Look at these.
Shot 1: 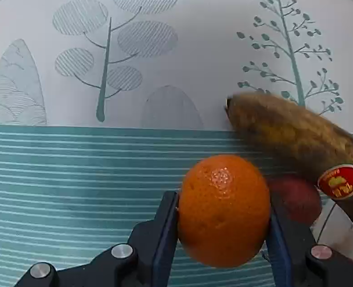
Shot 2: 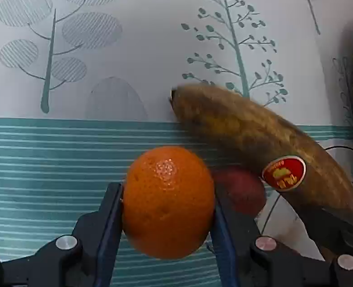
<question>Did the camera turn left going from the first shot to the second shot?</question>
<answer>No</answer>
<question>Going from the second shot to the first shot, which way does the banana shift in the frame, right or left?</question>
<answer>Right</answer>
